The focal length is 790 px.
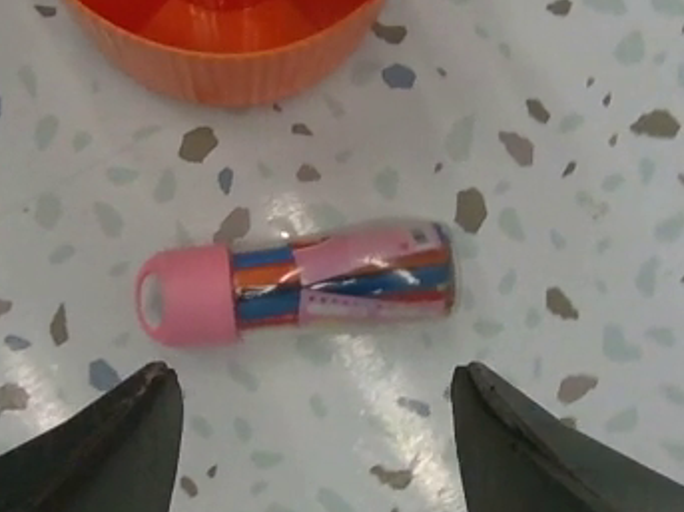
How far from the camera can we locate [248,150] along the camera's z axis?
36.2 centimetres

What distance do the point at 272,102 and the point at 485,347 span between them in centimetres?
15.1

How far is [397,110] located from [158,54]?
0.14 meters

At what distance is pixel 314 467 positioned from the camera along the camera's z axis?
355 millimetres

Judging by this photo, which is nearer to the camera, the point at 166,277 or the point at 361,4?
the point at 361,4

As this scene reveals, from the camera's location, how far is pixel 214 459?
0.35 metres

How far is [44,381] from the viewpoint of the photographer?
34.3 cm

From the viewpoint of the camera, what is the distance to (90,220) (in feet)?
1.15

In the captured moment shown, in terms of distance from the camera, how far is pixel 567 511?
0.270 feet

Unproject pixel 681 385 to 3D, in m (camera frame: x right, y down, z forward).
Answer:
(0.163, 0.063, 0.379)

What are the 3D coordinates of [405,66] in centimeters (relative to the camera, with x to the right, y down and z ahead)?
(3.0, -8.9, 37.4)

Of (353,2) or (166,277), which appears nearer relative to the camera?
(353,2)

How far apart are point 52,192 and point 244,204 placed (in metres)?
0.09

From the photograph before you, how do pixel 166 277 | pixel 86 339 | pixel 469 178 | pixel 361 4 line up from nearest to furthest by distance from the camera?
1. pixel 361 4
2. pixel 166 277
3. pixel 86 339
4. pixel 469 178

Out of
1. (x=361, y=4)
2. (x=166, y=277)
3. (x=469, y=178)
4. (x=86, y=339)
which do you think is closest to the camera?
(x=361, y=4)

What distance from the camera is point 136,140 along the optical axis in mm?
356

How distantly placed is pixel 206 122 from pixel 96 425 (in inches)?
10.55

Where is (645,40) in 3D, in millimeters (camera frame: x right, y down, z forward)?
(148, -105, 389)

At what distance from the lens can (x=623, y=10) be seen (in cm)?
38.9

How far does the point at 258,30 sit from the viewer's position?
12.94 inches

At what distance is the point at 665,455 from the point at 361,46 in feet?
0.80

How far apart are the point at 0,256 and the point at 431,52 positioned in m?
0.22

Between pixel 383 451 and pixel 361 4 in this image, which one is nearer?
pixel 361 4
